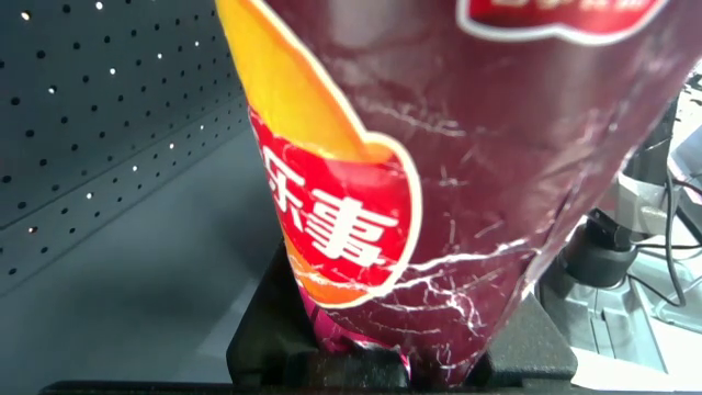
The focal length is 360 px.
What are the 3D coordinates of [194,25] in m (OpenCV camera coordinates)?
(-0.136, -0.155, 0.312)

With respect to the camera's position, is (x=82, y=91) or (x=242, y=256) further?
(x=242, y=256)

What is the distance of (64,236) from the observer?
27.6 centimetres

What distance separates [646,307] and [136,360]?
53.3 cm

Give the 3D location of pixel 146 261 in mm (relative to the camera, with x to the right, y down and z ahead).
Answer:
(-174, 50, 304)

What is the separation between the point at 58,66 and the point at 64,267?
0.491 feet

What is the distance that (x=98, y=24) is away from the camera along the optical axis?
9.27 inches

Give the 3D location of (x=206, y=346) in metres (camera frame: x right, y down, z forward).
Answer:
(-0.108, 0.108, 0.268)

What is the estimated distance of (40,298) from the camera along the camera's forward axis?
0.832 ft

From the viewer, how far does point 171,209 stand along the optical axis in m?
0.35

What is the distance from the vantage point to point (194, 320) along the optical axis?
27.9 centimetres

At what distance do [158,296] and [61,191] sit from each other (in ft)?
0.35

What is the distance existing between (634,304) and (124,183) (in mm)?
567

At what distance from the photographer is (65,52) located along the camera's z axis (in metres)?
0.23

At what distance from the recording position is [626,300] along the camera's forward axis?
1.396 ft

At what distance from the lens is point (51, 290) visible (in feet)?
0.85

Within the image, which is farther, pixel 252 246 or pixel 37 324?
pixel 252 246

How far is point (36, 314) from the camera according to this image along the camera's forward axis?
0.25 m

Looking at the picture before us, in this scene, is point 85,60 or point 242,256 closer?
point 85,60

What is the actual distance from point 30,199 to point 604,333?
541 mm

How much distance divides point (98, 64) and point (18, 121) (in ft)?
0.20
